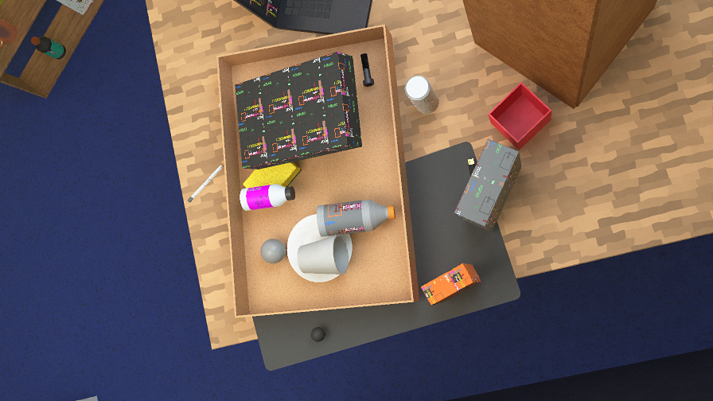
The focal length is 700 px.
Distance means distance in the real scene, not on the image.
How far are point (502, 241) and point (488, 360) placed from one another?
0.90 metres

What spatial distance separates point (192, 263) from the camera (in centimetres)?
256.1

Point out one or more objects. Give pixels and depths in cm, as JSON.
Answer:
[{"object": "pencil", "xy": [205, 183], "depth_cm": 166.1}, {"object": "can", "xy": [422, 94], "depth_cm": 142.0}, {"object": "box", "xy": [450, 284], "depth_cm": 131.1}]

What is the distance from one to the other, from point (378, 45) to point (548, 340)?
3.811 feet

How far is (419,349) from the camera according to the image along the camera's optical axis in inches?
91.35

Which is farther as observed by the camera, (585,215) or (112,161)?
(112,161)

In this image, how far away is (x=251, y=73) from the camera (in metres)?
1.67

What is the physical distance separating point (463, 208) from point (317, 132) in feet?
1.11

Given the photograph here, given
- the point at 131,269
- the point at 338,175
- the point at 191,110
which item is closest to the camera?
the point at 338,175

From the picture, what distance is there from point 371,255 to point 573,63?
60.6 cm

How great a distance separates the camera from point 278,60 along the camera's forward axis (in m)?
1.65

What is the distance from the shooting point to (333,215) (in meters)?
1.49

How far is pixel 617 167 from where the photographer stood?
1.44 metres

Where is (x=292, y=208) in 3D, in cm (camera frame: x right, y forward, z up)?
(-14.7, 160.4, -1.9)

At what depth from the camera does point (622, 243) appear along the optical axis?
1421 mm

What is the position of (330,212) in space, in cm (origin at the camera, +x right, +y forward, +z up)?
(-5.5, 149.3, -2.5)

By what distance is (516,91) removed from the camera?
1439 mm

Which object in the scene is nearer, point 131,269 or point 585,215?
point 585,215
